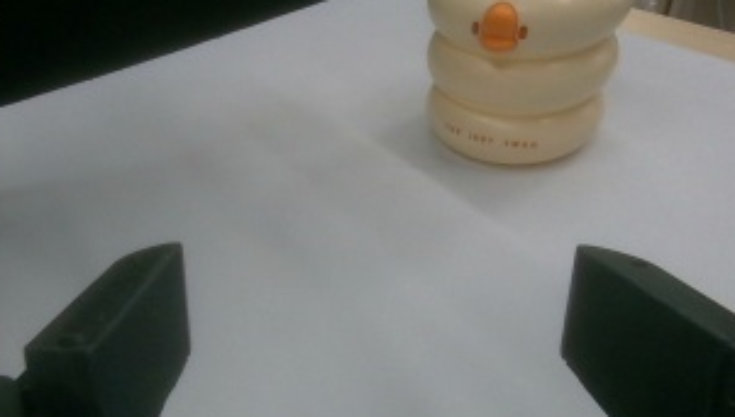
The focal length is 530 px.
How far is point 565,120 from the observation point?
0.296 m

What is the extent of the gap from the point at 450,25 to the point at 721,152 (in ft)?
0.565

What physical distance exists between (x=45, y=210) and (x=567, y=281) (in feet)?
0.968

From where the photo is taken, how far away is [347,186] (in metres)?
0.311

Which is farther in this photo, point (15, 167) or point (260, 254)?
point (15, 167)

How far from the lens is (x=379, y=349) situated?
0.730 ft

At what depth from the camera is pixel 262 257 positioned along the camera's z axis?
26.9 centimetres

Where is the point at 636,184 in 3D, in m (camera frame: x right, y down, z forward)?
(0.144, -0.013, 0.298)

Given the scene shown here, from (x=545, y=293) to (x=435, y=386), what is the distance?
0.070m

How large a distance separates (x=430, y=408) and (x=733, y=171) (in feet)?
0.728

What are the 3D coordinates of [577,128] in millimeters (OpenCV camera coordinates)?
(114, -44, 302)

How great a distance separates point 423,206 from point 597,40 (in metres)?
0.117

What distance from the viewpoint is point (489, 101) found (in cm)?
28.8

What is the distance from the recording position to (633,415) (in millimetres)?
87

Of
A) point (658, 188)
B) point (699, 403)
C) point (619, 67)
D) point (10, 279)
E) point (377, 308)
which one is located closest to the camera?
point (699, 403)

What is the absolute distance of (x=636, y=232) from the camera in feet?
0.884

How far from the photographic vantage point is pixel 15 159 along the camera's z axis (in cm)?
35.3

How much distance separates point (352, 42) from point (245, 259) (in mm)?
264

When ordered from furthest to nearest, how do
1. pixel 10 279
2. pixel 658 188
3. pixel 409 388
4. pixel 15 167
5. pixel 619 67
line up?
pixel 619 67 > pixel 15 167 > pixel 658 188 > pixel 10 279 > pixel 409 388

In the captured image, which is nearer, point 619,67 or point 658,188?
point 658,188

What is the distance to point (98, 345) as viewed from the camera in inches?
2.55

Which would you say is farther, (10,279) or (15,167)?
(15,167)

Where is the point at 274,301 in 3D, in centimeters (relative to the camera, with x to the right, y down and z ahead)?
(-4.4, 4.4, 24.6)
